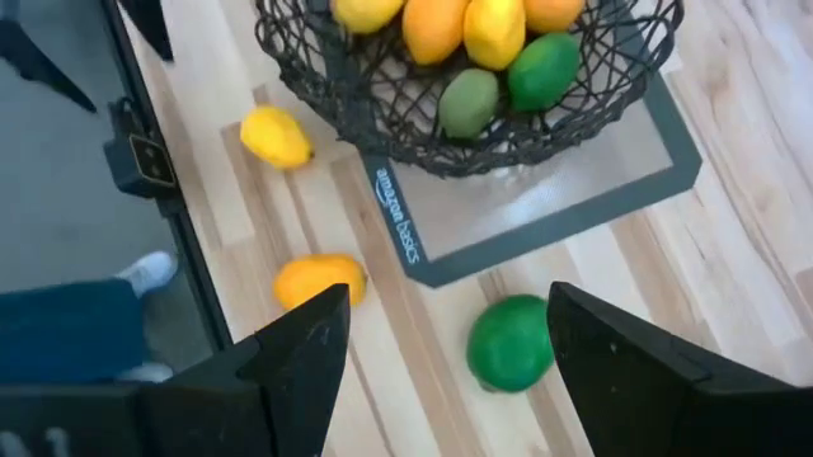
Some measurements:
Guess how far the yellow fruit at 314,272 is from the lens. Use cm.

34.2 cm.

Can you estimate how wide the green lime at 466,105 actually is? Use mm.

50 mm.

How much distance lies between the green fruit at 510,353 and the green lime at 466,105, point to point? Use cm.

20.7 cm.

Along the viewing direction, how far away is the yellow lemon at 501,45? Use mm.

343 mm.

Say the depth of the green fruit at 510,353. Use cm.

31.9 cm.

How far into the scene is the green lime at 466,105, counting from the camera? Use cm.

35.3 cm.

